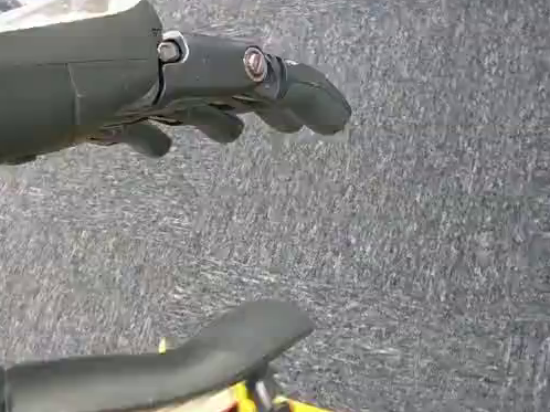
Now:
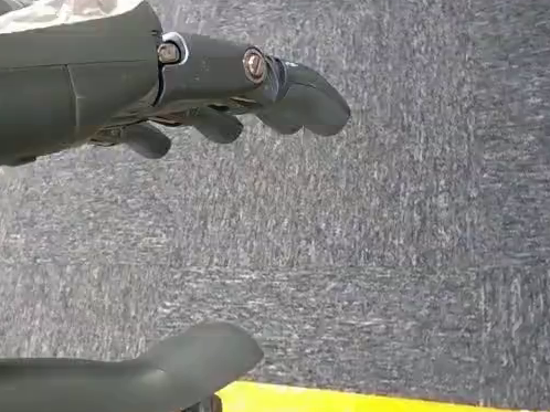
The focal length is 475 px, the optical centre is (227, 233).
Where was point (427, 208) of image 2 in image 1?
[467, 244]
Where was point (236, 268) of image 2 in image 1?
[256, 267]
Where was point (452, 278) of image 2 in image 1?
[480, 323]
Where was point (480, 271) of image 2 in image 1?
[512, 321]
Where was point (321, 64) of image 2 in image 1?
[381, 67]
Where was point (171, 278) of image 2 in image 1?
[187, 264]
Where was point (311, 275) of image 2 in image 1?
[332, 290]
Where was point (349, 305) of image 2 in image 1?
[367, 329]
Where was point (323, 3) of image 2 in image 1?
[392, 1]
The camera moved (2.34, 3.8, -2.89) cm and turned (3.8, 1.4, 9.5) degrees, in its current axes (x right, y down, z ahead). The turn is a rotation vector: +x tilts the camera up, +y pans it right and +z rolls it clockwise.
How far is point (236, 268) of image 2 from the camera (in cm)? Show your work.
In image 1: (256, 267)
Lens distortion: small
With the camera's turn undone = (256, 267) rotated by (-3.8, -1.4, -9.5) degrees = (252, 294)
Disparity in y = 294 - 268 = 26 px
Pixels from centre = 294 - 233 = 61 px
Depth = (focal length * move down - pixels from centre * move ahead) / disparity = (475 * 3.8 - 61 * (-2.89)) / 26 = (1805 - (-176.29)) / 26 = 1981.29 / 26 = 76.2 cm
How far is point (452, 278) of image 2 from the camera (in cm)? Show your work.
In image 1: (480, 323)
Lens distortion: small
With the camera's turn undone = (480, 323) rotated by (-3.8, -1.4, -9.5) degrees = (482, 312)
Disparity in y = 312 - 278 = 34 px
Pixels from centre = 312 - 233 = 79 px
Depth = (focal length * move down - pixels from centre * move ahead) / disparity = (475 * 3.8 - 79 * (-2.89)) / 34 = (1805 - (-228.31)) / 34 = 2033.31 / 34 = 59.8 cm
